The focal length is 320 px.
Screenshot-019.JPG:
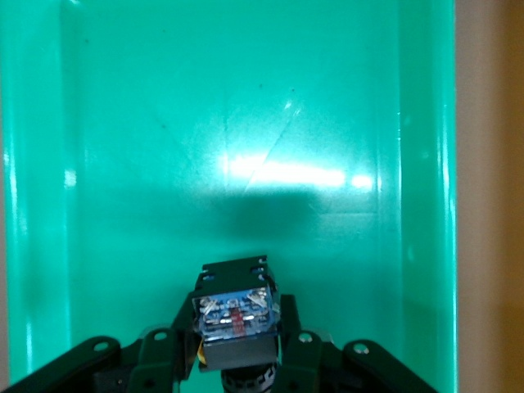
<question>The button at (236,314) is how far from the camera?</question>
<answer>0.131 m</answer>
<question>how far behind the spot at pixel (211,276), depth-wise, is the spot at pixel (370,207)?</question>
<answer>0.042 m</answer>
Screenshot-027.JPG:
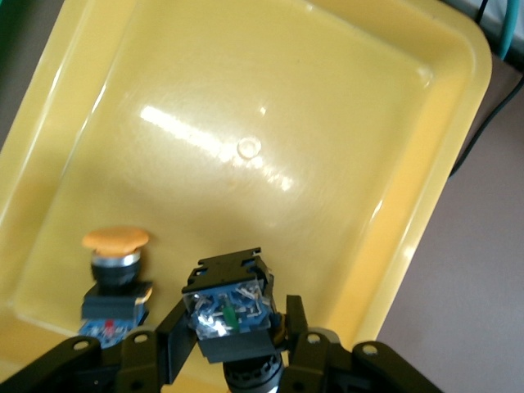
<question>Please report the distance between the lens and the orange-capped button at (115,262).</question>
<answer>0.195 m</answer>
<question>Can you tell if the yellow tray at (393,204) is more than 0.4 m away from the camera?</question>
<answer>no</answer>
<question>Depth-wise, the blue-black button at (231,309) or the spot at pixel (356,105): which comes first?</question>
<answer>the blue-black button at (231,309)</answer>
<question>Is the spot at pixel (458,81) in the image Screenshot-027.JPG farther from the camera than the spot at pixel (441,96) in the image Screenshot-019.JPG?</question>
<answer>yes</answer>
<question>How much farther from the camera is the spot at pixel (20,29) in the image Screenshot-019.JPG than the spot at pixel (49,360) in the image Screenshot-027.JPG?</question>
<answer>0.082 m</answer>
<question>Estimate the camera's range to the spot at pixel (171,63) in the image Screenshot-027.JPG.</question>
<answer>0.217 m</answer>
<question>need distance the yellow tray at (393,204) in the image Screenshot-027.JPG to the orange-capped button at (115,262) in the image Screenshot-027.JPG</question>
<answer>0.195 m</answer>
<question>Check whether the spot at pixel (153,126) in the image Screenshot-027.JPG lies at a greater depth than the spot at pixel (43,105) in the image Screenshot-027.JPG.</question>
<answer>yes</answer>
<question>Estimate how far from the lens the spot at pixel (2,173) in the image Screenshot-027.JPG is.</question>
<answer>0.185 m</answer>
